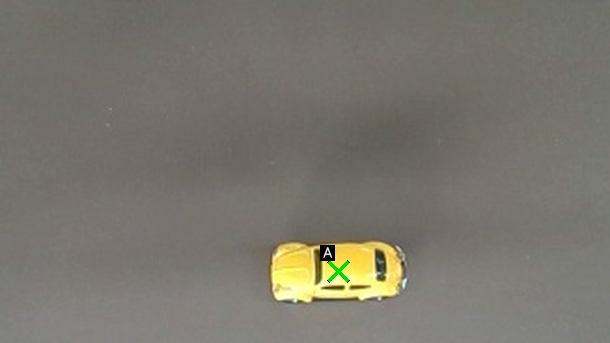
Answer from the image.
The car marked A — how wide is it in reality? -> 4.5 cm
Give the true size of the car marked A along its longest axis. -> 10.8 cm
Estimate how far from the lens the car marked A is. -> 57.2 cm
